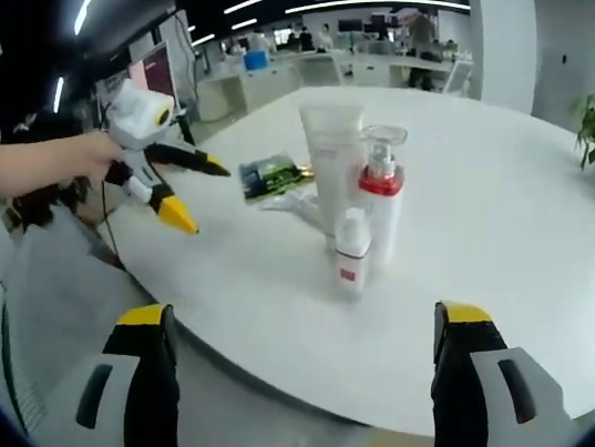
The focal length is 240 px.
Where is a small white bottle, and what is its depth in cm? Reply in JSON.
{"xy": [354, 240], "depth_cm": 18.7}
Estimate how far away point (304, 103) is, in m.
0.91
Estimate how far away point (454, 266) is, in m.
0.25
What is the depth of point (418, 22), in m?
2.64
